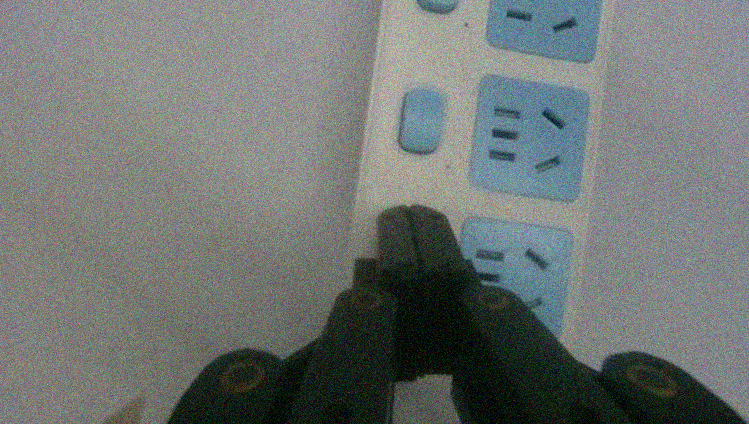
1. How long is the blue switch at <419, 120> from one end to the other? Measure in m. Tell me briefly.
Measured along its longest side, the blue switch at <419, 120> is about 0.019 meters.
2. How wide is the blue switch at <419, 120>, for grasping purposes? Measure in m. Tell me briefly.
The width of the blue switch at <419, 120> is 0.012 meters.
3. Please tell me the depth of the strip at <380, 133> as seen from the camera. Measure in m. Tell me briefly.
The depth of the strip at <380, 133> is 0.110 meters.
